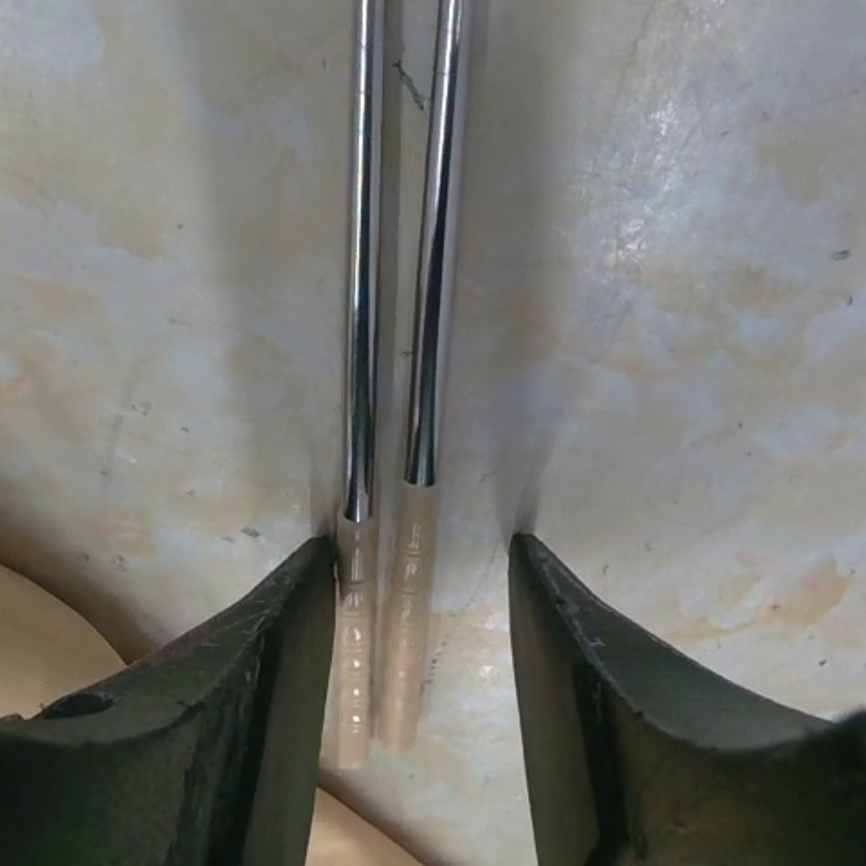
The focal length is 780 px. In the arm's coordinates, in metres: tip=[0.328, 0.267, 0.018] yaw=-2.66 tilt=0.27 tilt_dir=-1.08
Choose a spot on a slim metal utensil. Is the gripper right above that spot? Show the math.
Slim metal utensil: pixel (406, 605)
Where the gripper would land: (421, 545)
Gap right in the picture ≈ -0.003 m
Gap up in the picture ≈ -0.016 m
Picture right, in the arm's axes = (cos(yaw), sin(yaw)) = (cos(-2.66), sin(-2.66)) = (-0.886, -0.463)
Picture up, in the arm's axes = (-sin(yaw), cos(yaw)) = (0.463, -0.886)
Move = gap right × picture right + gap up × picture up = -0.003 × (-0.886, -0.463) + (-0.016) × (0.463, -0.886) = (-0.005, 0.016) m
Goal = tip + move = (0.328, 0.267) + (-0.005, 0.016) = (0.323, 0.283) m
Distance to move = √((-0.005)² + 0.016²) = 0.017 m
Lined up (within 0.02 m)? 0.017 < 0.02, so yes
